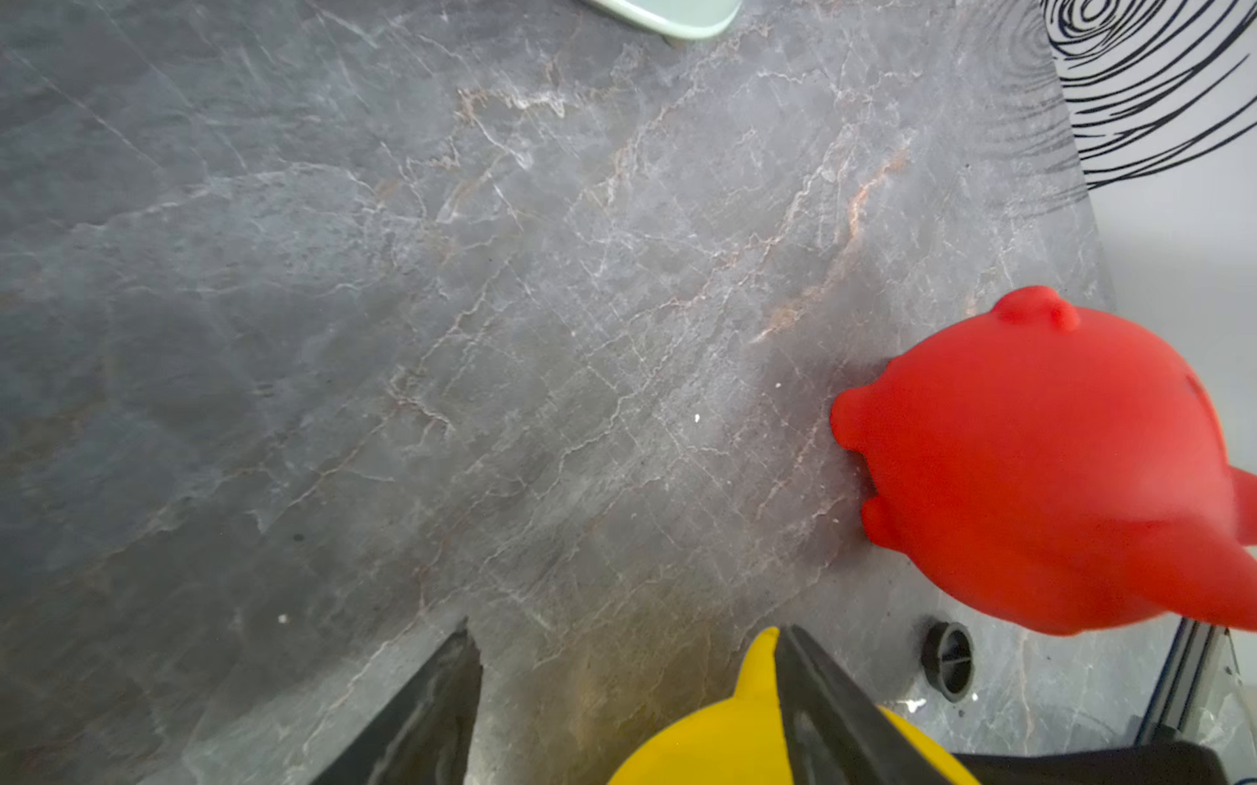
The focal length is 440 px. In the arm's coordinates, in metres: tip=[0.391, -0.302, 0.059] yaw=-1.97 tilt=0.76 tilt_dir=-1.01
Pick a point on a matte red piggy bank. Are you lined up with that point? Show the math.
Matte red piggy bank: at (1062, 497)
Where the gripper would land if lowered vertically: (548, 586)
Offset right in the picture ≈ 0.139 m
Offset up in the picture ≈ 0.025 m
Picture right, in the arm's axes = (cos(yaw), sin(yaw)) = (cos(-1.97), sin(-1.97)) = (-0.389, -0.921)
Picture up, in the arm's axes = (-sin(yaw), cos(yaw)) = (0.921, -0.389)
Move = offset right * picture right + offset up * picture up = 0.139 * (-0.389, -0.921) + 0.025 * (0.921, -0.389) = (-0.031, -0.138) m
Target = tip + move = (0.391, -0.302) + (-0.031, -0.138) = (0.360, -0.440) m
Length of the move = sqrt((-0.031)^2 + (-0.138)^2) = 0.141 m
Lined up (within 0.02 m)? 0.141 >= 0.02, so no
